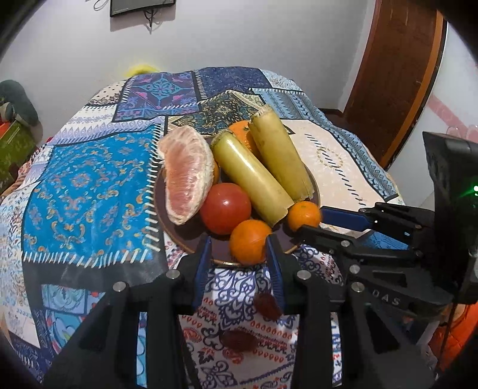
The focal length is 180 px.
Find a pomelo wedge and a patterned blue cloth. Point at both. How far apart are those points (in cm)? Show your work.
Pomelo wedge: pixel (185, 173), depth ≈ 15.1 cm
Patterned blue cloth: pixel (83, 194), depth ≈ 17.8 cm
Offset across the image ≈ 16.2 cm
Depth offset = 17.8 - 15.1 = 2.7 cm
Distance = sqrt(offset across the image^2 + depth offset^2) = sqrt(16.2^2 + 2.7^2) = 16.4 cm
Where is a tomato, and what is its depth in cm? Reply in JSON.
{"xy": [225, 208], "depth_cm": 15.6}
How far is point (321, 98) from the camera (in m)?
1.667
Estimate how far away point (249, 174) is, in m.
0.178
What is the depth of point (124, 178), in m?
0.204
